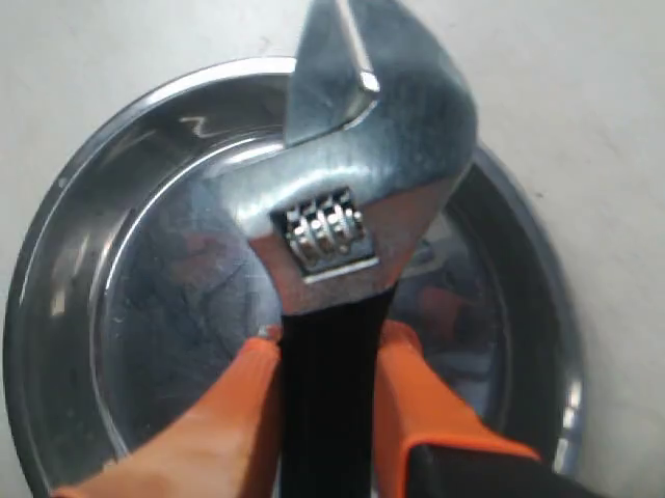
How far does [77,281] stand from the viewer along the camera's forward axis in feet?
0.80

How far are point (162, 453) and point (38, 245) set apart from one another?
19.3cm

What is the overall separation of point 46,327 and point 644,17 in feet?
0.94

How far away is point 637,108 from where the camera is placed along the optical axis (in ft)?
0.67

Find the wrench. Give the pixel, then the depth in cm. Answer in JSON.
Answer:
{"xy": [352, 206], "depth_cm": 9.2}

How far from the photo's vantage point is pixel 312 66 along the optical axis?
8.9cm

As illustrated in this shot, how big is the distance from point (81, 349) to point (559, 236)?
220mm

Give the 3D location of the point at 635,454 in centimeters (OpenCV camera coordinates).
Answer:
(11.2, 8.4, 18.9)

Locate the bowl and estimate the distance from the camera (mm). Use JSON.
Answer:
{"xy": [94, 311], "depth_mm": 249}

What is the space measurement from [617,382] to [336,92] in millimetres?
171

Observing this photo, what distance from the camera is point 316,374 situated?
0.356 ft

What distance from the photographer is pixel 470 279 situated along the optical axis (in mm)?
209

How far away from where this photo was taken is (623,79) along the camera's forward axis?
0.678 feet

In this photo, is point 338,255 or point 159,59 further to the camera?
point 159,59

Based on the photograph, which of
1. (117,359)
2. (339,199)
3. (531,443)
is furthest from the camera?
(117,359)

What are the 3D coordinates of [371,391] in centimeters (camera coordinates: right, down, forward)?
(0.9, 3.6, 11.1)

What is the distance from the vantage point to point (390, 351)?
4.04 inches

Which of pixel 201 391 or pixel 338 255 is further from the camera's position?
pixel 201 391

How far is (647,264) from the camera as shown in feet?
0.64
